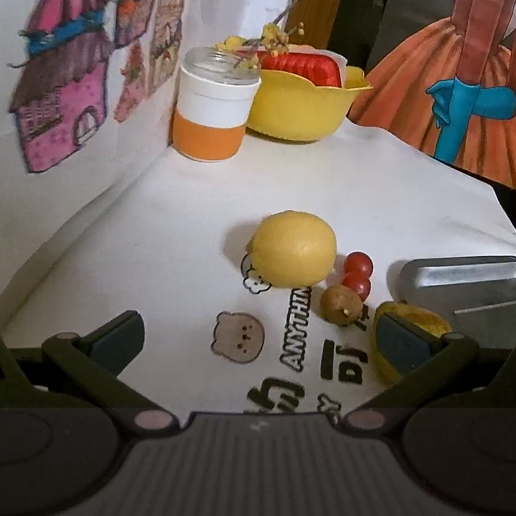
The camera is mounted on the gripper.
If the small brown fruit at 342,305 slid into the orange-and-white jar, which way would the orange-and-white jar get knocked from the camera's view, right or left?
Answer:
Left
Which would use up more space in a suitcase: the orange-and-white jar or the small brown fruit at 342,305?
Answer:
The orange-and-white jar
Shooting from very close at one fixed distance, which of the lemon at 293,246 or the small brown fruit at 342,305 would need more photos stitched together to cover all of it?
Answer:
The lemon
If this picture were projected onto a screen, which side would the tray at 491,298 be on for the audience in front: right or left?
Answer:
Right
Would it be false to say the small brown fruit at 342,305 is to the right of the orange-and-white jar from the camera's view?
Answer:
No
